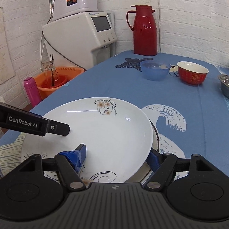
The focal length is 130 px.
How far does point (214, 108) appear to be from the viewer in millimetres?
264

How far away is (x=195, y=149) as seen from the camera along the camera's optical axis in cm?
18.7

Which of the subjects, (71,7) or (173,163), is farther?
(71,7)

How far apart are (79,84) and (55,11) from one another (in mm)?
637

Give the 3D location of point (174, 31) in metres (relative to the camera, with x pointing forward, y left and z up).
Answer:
(0.589, -0.346, 0.480)

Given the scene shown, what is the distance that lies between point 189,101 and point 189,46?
1.758 ft

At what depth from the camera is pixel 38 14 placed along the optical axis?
64.1 centimetres

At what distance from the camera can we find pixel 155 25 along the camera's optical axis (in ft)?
1.866

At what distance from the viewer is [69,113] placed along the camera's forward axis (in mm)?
195

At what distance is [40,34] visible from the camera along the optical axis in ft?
2.436

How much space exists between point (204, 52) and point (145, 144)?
770 mm

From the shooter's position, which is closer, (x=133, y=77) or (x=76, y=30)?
(x=133, y=77)

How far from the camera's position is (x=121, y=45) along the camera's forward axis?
790 mm

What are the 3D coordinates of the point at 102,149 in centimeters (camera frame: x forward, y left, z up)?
(16.1, 1.5, -4.4)

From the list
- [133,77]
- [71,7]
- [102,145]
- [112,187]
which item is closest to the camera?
[112,187]

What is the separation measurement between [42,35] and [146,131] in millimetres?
974

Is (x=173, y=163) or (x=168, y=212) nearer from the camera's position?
(x=168, y=212)

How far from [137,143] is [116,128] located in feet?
0.144

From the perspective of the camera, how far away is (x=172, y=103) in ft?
0.954

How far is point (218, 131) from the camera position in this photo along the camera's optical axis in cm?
20.5

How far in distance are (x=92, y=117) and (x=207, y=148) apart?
0.667ft

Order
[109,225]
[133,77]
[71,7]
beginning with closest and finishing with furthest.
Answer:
[109,225] → [133,77] → [71,7]

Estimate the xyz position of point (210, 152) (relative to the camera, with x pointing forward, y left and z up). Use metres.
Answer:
(0.174, -0.163, -0.066)
